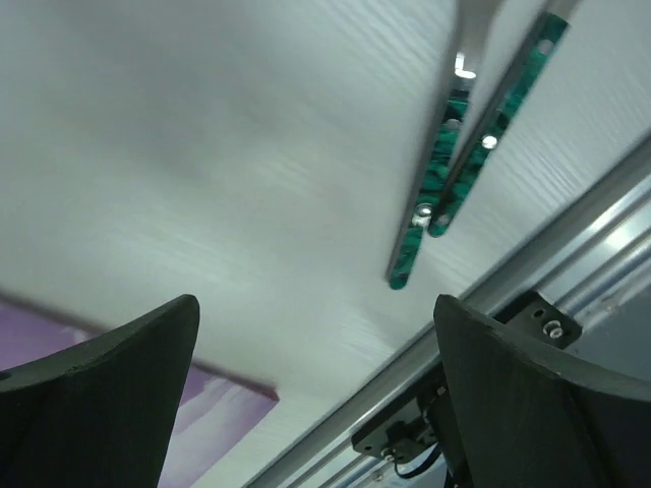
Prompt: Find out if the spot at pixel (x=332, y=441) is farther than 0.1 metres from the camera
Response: Yes.

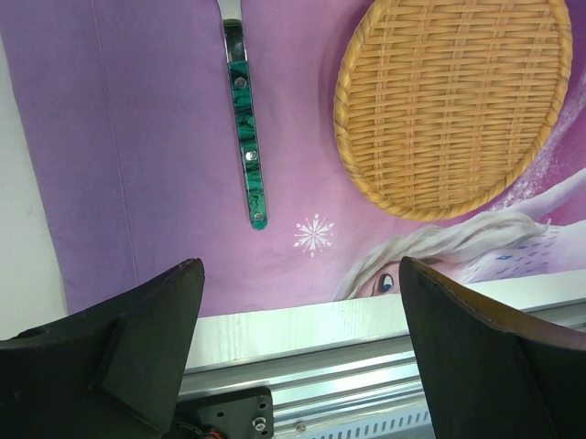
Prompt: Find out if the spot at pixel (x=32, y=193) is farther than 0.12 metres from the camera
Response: Yes.

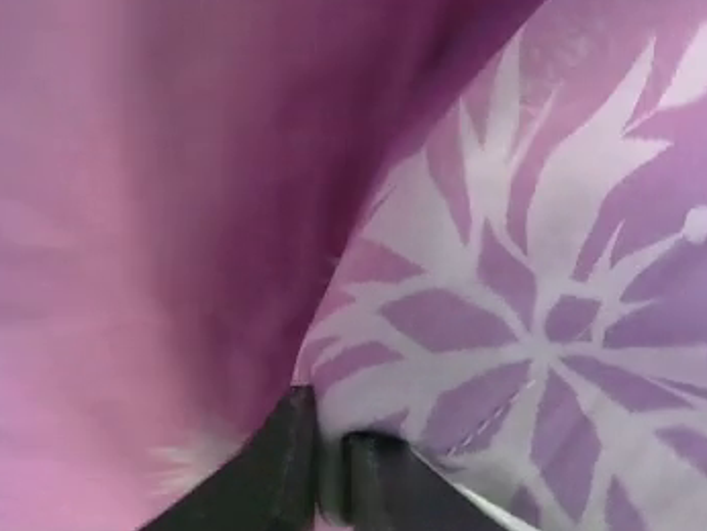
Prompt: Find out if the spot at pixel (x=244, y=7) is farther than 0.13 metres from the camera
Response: Yes.

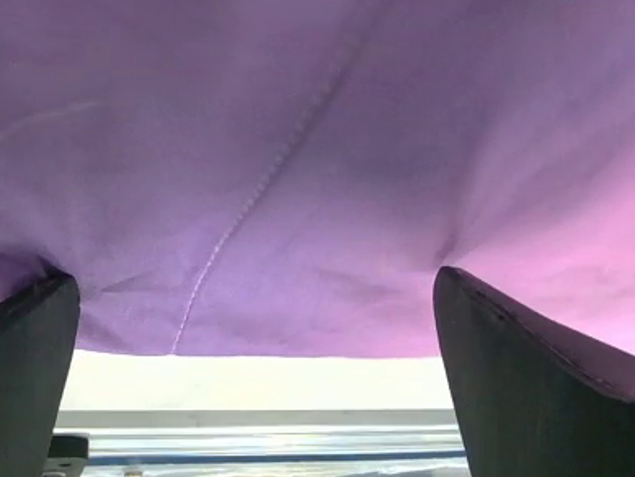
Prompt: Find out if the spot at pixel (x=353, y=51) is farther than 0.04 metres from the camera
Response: Yes.

